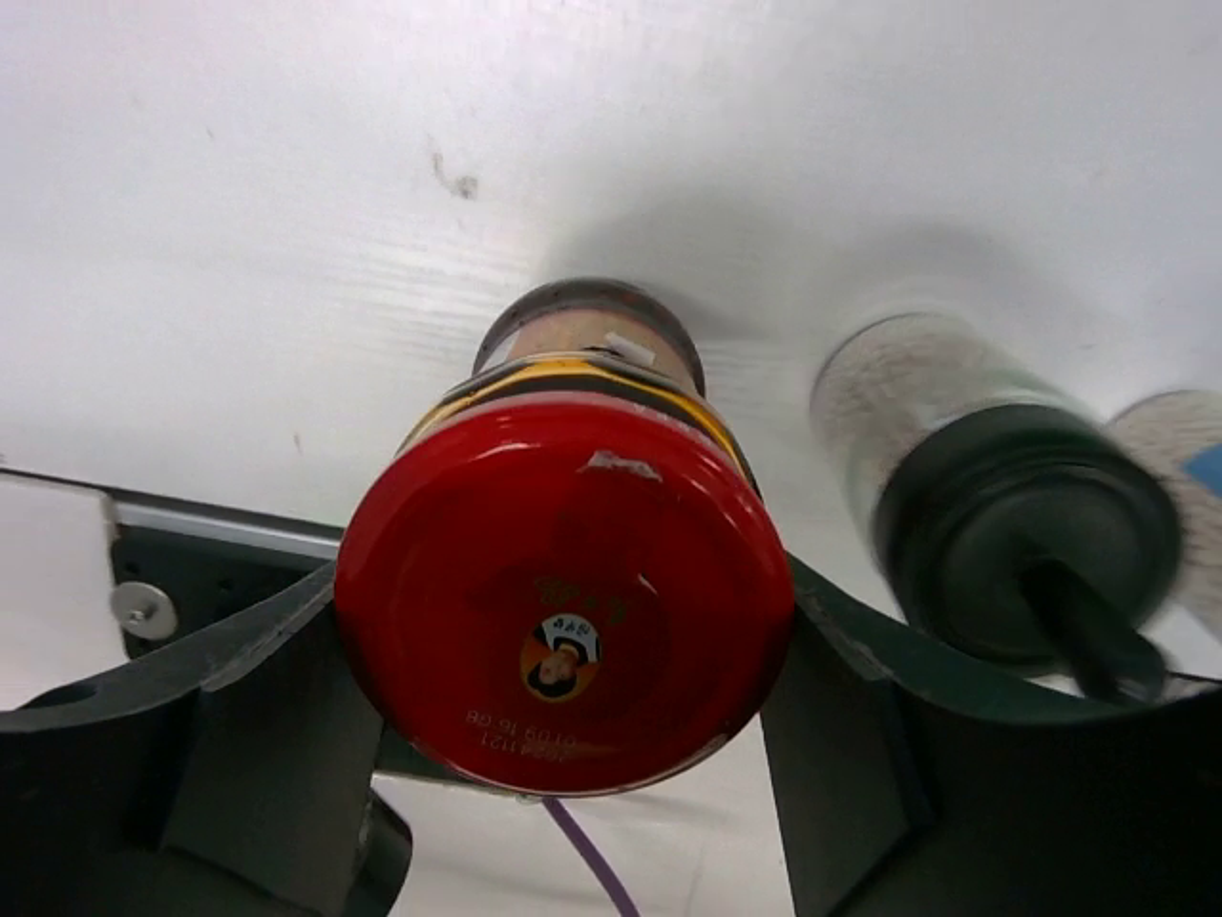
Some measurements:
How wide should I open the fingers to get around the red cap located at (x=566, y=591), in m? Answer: 0.064
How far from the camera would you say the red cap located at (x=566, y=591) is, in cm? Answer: 10.4
